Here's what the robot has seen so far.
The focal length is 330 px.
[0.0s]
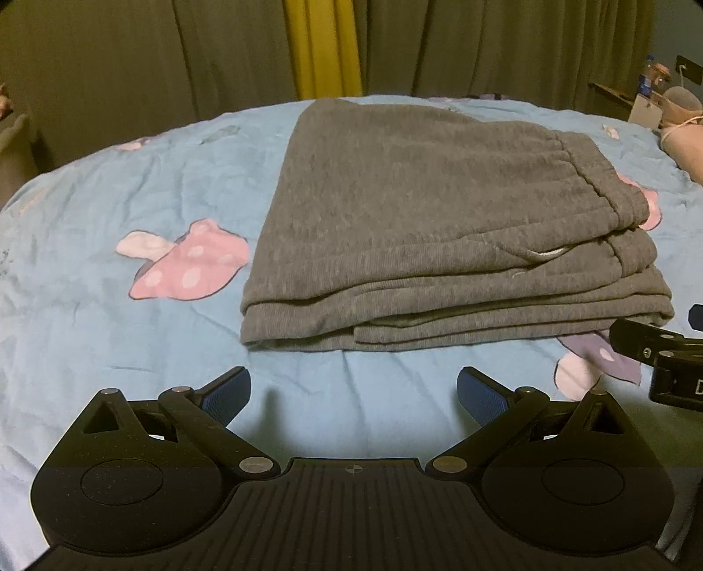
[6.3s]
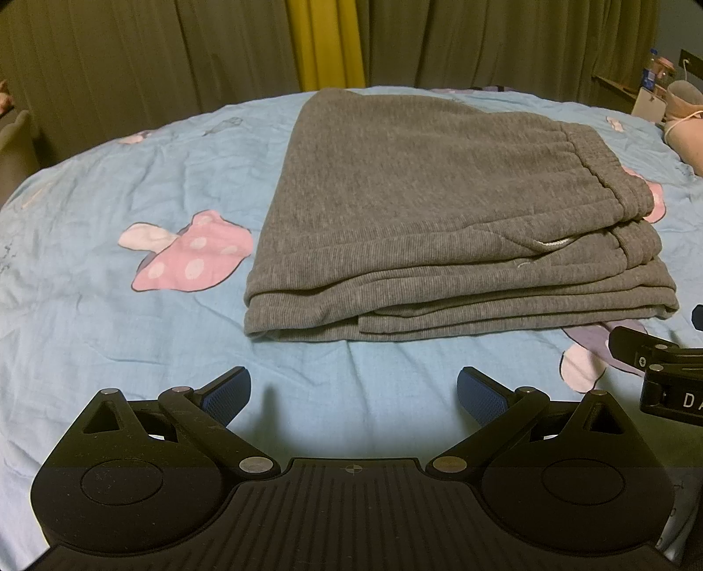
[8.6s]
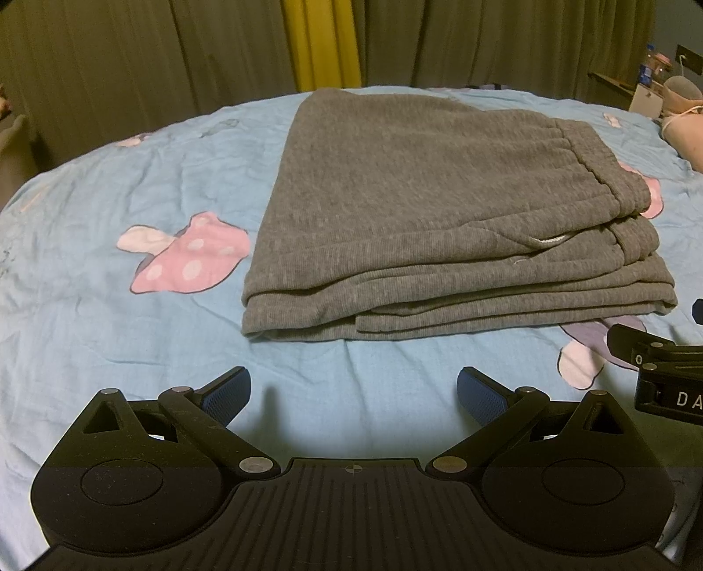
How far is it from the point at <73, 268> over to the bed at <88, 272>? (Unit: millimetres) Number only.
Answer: 38
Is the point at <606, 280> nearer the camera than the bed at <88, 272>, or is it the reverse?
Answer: point at <606, 280>
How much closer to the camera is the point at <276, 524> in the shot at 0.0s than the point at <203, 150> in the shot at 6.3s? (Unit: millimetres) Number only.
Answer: 323
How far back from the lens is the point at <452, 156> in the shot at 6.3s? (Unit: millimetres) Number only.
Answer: 267
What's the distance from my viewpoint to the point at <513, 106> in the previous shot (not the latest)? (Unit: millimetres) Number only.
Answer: 462
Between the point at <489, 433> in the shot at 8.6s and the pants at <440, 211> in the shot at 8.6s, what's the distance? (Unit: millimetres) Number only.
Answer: 157
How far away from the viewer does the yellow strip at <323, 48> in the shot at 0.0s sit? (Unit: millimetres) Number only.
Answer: 888
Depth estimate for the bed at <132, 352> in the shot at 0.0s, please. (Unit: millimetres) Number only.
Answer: 194
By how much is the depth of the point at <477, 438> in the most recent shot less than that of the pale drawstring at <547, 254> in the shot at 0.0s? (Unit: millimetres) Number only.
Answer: 116
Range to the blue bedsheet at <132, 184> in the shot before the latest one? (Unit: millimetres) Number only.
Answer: 336
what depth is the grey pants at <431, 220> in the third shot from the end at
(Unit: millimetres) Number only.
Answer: 220
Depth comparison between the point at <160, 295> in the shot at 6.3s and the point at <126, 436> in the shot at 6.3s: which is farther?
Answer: point at <160, 295> in the shot at 6.3s
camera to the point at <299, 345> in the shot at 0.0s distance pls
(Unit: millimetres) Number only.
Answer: 199
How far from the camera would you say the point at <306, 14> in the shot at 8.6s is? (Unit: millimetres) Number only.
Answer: 792
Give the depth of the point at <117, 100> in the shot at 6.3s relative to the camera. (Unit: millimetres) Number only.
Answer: 897
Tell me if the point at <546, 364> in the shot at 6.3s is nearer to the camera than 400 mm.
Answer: yes
